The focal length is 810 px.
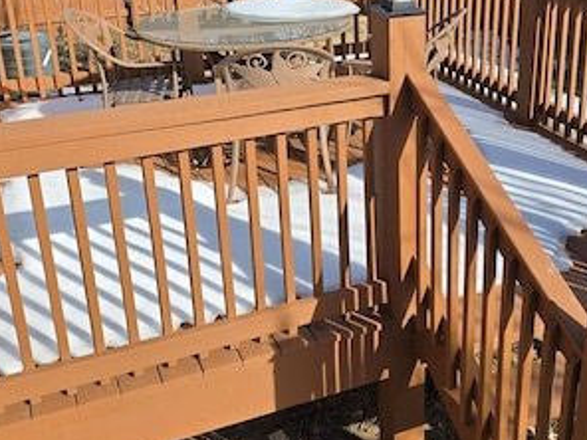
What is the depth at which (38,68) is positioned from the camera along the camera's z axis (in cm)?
558

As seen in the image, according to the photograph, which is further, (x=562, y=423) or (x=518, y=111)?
(x=518, y=111)

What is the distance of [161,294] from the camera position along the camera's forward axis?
8.83 feet

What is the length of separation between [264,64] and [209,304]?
1.89 metres

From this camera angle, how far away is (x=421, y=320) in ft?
9.50

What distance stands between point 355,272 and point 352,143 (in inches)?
62.8

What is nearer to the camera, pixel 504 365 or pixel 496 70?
pixel 504 365

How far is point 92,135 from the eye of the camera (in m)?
2.35

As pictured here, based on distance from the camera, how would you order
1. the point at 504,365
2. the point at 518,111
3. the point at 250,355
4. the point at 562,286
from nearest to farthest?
the point at 562,286, the point at 504,365, the point at 250,355, the point at 518,111

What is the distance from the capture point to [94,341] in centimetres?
272

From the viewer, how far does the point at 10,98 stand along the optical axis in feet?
19.0

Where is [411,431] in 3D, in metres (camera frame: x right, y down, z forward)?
(0.45, 0.80, 3.11)

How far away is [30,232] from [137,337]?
133 cm

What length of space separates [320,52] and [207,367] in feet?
5.90

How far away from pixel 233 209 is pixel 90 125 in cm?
172

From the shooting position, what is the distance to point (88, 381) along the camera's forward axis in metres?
2.69

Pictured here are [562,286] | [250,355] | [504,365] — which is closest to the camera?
[562,286]

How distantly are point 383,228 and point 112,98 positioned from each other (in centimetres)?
250

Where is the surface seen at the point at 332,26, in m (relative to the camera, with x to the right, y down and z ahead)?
(0.22, -1.10, 4.56)

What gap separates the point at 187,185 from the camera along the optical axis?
101 inches

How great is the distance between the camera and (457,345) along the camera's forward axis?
266cm

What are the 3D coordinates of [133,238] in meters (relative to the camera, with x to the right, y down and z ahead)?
(-0.70, 0.08, 3.72)
